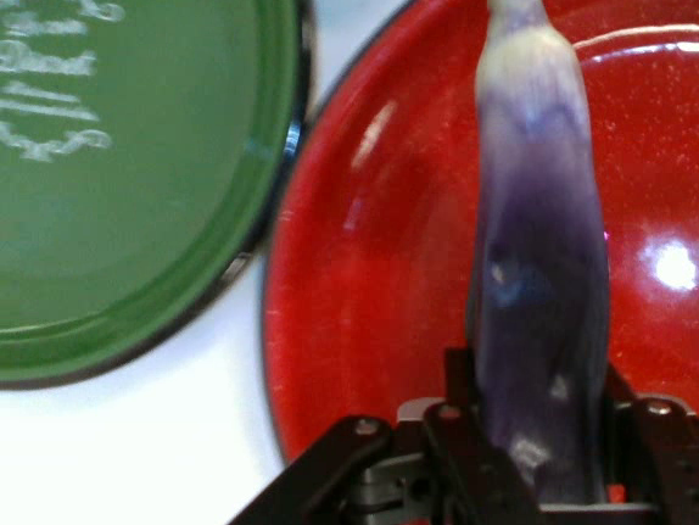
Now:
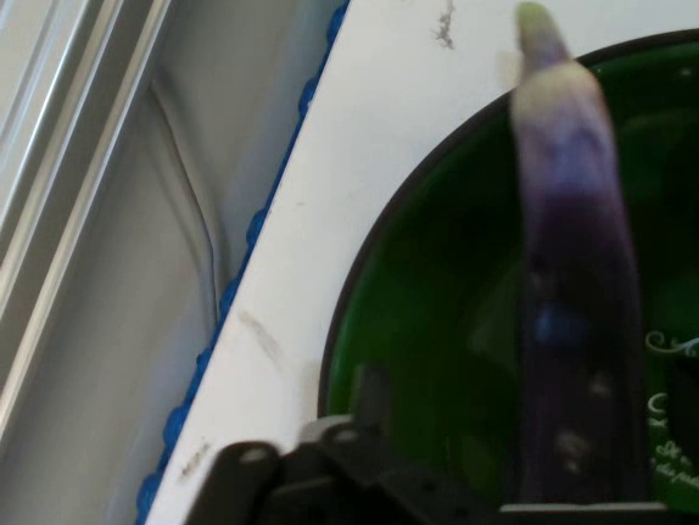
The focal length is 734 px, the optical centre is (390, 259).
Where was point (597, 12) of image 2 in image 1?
out of view
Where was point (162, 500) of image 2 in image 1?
out of view
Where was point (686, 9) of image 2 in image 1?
out of view
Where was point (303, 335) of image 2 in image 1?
out of view
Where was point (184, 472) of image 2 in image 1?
out of view
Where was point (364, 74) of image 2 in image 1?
out of view
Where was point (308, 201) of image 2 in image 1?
out of view
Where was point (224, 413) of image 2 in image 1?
out of view
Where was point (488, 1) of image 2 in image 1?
out of view
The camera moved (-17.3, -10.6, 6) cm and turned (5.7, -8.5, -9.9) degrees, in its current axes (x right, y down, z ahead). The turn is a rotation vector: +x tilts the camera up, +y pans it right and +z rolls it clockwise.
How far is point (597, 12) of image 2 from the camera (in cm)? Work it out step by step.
Same point in image 1: out of view, so can't triangulate
Depth by eye ≈ 26.0 cm
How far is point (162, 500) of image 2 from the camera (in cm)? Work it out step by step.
Same point in image 1: out of view, so can't triangulate
Depth by eye ≈ 29.3 cm
